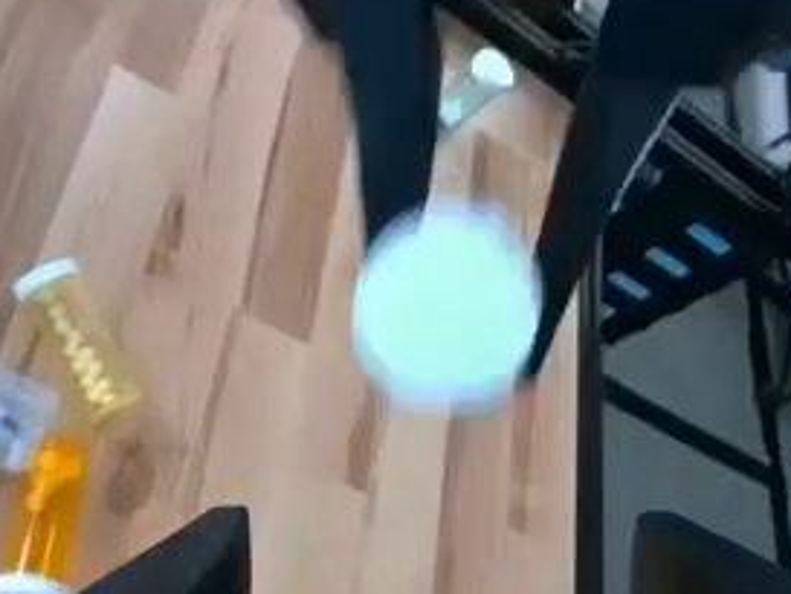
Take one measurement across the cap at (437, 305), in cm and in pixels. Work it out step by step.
Real size: about 2.6 cm
Endpoints: (354, 305), (540, 305)
Size in pixels = 540 - 354 = 186 px
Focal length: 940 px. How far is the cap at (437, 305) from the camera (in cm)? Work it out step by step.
Depth = focal length * real size / size in pixels = 940 * 2.6 / 186 = 13.1 cm
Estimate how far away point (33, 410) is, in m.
0.343
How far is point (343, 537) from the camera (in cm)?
43.5
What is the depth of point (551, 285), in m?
0.200
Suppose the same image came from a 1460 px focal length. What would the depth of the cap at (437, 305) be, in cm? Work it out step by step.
Depth = focal length * real size / size in pixels = 1460 * 2.6 / 186 = 20.4 cm
